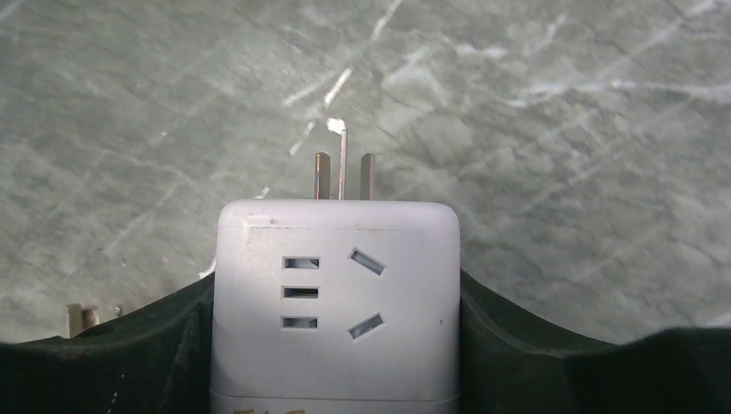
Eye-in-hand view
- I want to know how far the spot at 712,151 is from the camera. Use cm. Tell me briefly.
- 15.0 cm from the camera.
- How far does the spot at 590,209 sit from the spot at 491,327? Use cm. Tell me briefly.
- Straight line: 10.1 cm.
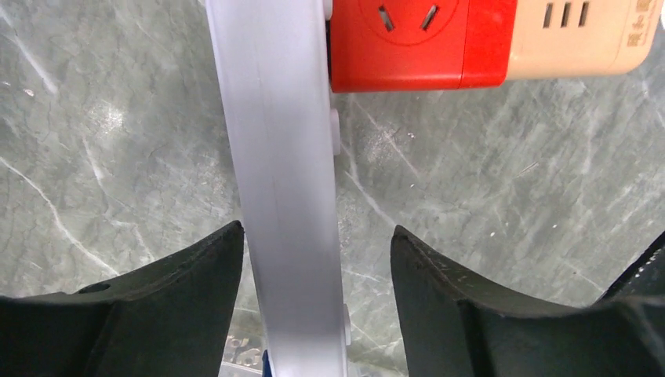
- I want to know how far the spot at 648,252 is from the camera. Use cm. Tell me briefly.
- 24.4 cm from the camera.
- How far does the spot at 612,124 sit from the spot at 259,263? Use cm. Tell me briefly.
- Straight line: 22.1 cm.
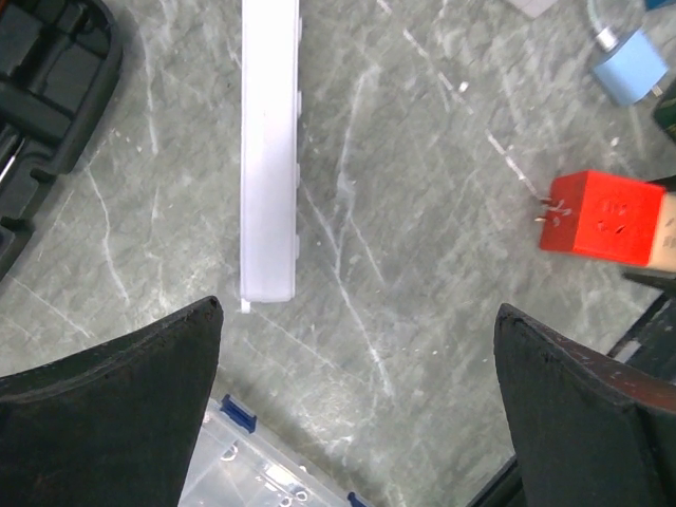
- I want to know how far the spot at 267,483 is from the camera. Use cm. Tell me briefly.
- 30.4 cm from the camera.
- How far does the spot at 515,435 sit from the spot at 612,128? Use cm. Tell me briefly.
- Straight line: 34.4 cm.
